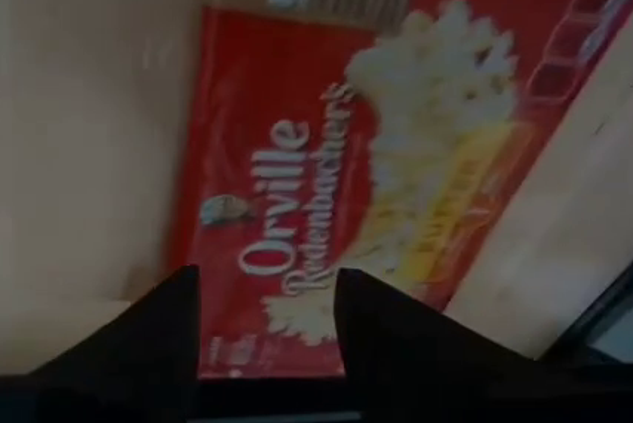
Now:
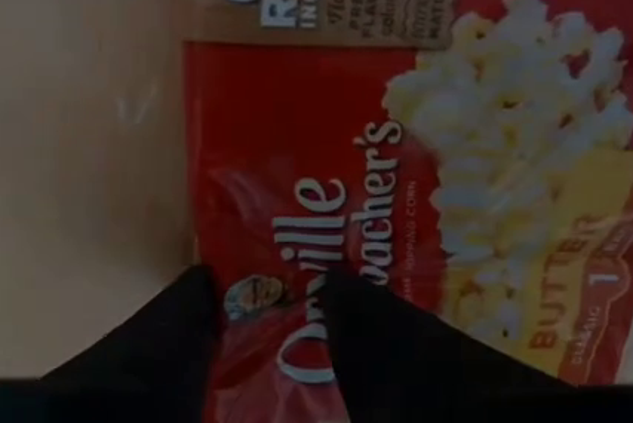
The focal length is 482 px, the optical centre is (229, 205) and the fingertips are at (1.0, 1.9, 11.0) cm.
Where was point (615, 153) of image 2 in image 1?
[498, 122]
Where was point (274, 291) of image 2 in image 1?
[240, 208]
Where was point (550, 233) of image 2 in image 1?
[445, 175]
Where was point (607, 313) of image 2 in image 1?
[472, 232]
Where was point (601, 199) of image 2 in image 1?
[481, 153]
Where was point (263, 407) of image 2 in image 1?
[221, 288]
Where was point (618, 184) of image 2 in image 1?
[494, 144]
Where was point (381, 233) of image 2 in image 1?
[332, 169]
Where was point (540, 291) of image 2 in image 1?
[432, 216]
